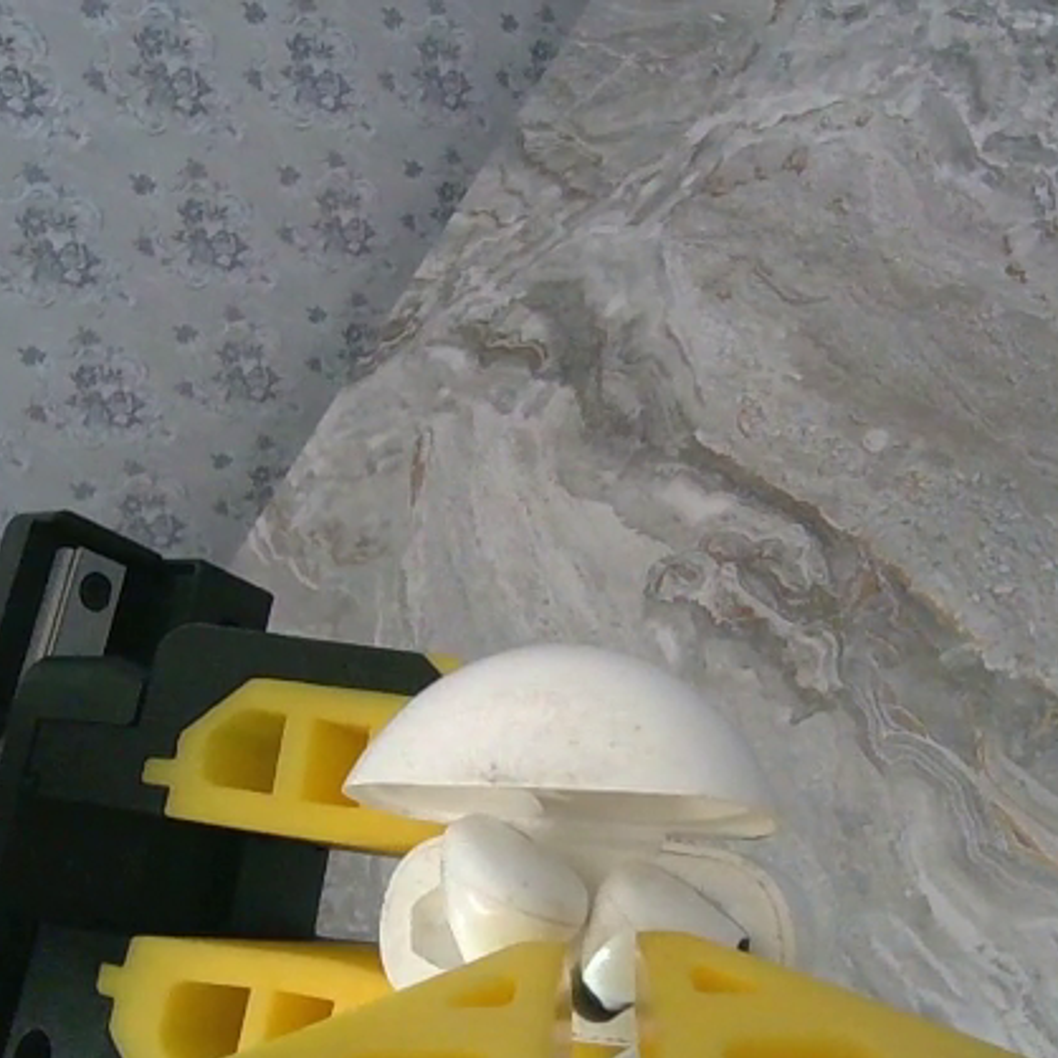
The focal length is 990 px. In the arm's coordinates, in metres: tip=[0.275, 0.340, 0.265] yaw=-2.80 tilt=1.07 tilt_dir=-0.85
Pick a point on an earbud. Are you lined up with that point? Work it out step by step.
Earbud: at (596, 963)
Where the gripper would land if lowered vertically: (614, 985)
Offset right in the picture: about -0.002 m
Offset up in the picture: about 0.003 m
Picture right, in the arm's axes = (cos(yaw), sin(yaw)) = (cos(-2.80), sin(-2.80)) = (-0.942, -0.335)
Picture up, in the arm's axes = (-sin(yaw), cos(yaw)) = (0.335, -0.942)
Move = offset right * picture right + offset up * picture up = -0.002 * (-0.942, -0.335) + 0.003 * (0.335, -0.942) = (0.003, -0.002) m
Goal = tip + move = (0.275, 0.340) + (0.003, -0.002) = (0.278, 0.338) m
Length of the move = sqrt(0.003^2 + (-0.002)^2) = 0.004 m
Lined up (within 0.02 m)? 0.004 < 0.02, so yes
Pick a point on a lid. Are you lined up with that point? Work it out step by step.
Lid: at (553, 735)
Where the gripper would land if lowered vertically: (614, 985)
Offset right in the picture: about 0.002 m
Offset up in the picture: about 0.021 m
Picture right, in the arm's axes = (cos(yaw), sin(yaw)) = (cos(-2.80), sin(-2.80)) = (-0.942, -0.335)
Picture up, in the arm's axes = (-sin(yaw), cos(yaw)) = (0.335, -0.942)
Move = offset right * picture right + offset up * picture up = 0.002 * (-0.942, -0.335) + 0.021 * (0.335, -0.942) = (0.005, -0.020) m
Goal = tip + move = (0.275, 0.340) + (0.005, -0.020) = (0.280, 0.320) m
Length of the move = sqrt(0.005^2 + (-0.020)^2) = 0.021 m
Lined up (within 0.02 m)? 0.021 >= 0.02, so no
